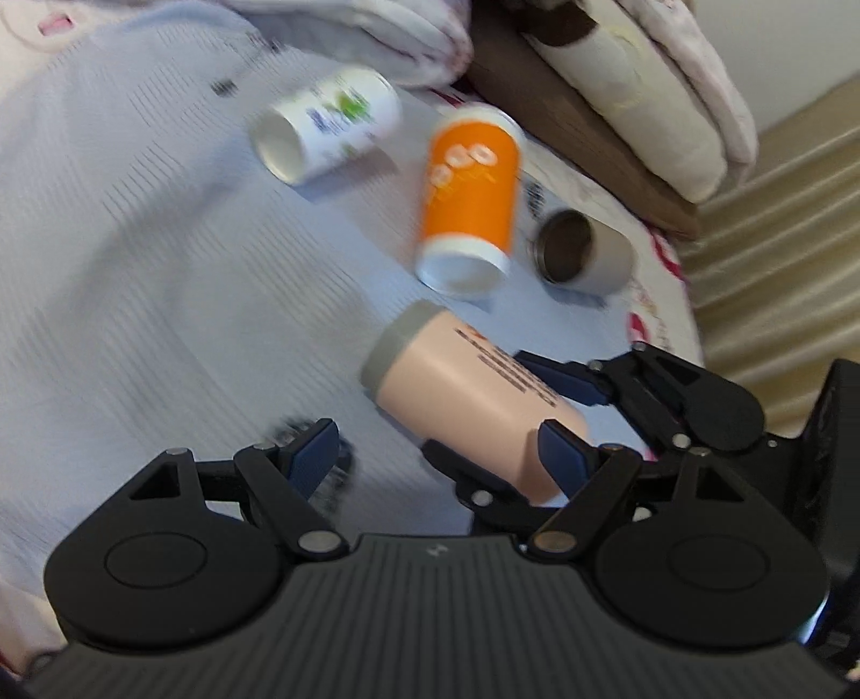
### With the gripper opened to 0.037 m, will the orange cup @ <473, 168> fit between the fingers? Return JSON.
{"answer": false}

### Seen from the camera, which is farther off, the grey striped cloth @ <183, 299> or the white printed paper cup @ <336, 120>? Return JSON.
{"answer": "white printed paper cup"}

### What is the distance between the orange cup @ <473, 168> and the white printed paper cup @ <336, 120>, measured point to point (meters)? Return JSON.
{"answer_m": 0.100}

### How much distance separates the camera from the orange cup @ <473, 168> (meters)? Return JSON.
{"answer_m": 0.263}

